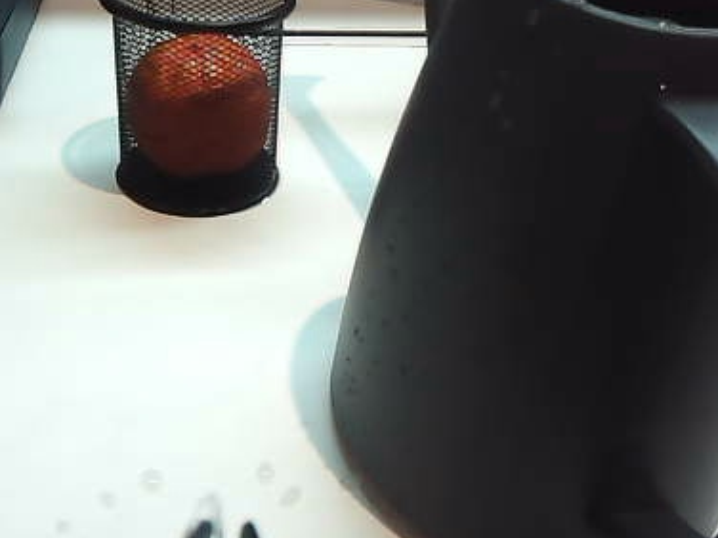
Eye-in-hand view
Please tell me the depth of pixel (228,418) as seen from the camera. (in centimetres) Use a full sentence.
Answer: The distance between the lens and pixel (228,418) is 30.6cm.
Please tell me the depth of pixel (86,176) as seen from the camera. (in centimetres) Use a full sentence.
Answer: The distance between the lens and pixel (86,176) is 42.8cm.
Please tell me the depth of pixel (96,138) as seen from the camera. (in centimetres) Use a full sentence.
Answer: The distance between the lens and pixel (96,138) is 46.1cm.
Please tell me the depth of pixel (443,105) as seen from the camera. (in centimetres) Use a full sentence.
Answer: The distance between the lens and pixel (443,105) is 22.7cm.
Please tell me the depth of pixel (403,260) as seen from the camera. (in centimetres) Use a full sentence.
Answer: The distance between the lens and pixel (403,260) is 24.5cm.
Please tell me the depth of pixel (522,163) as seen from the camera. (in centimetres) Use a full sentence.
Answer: The distance between the lens and pixel (522,163) is 20.9cm.
